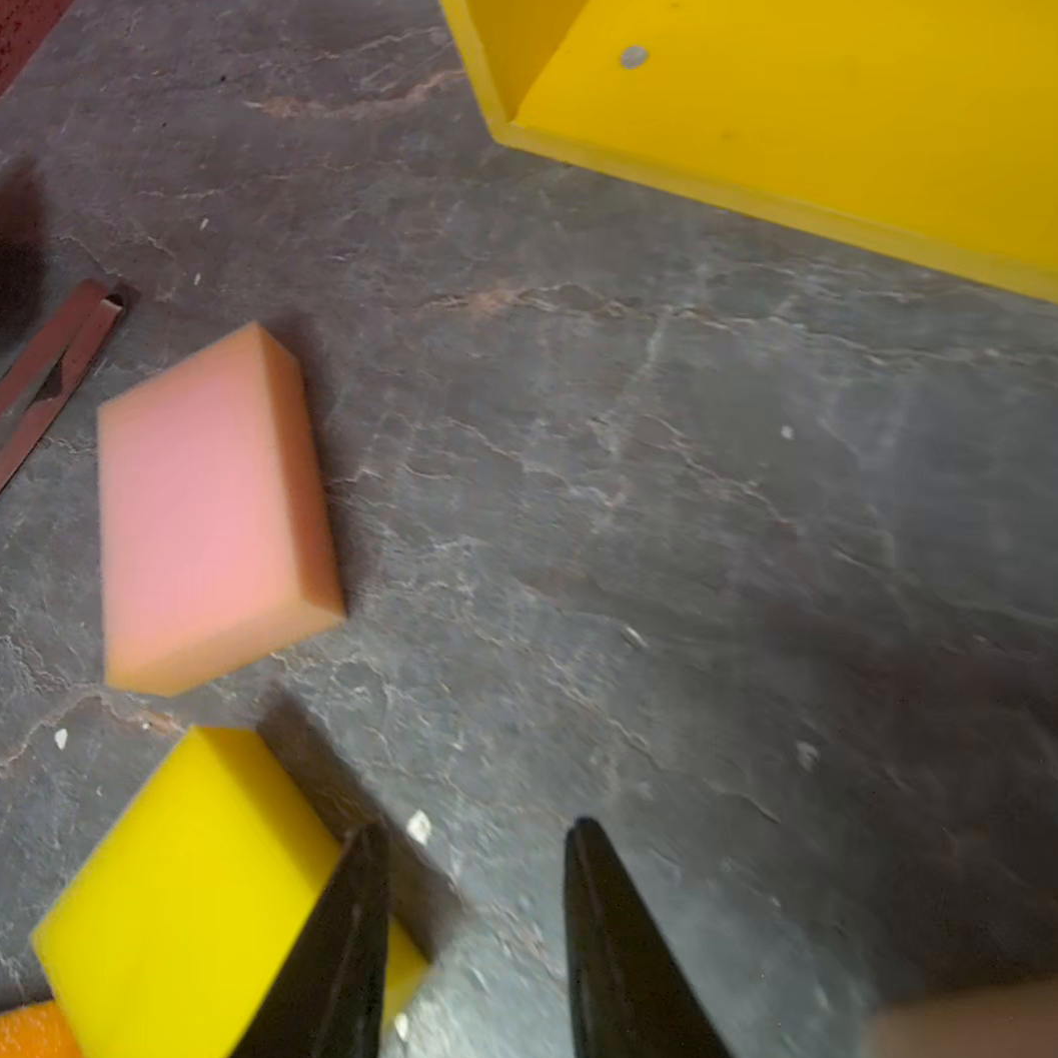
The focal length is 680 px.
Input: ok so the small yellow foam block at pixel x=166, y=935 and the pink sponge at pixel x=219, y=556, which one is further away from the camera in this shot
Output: The pink sponge.
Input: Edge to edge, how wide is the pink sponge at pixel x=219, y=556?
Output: 77 mm.
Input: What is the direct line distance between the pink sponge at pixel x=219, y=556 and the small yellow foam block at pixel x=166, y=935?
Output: 95 mm.
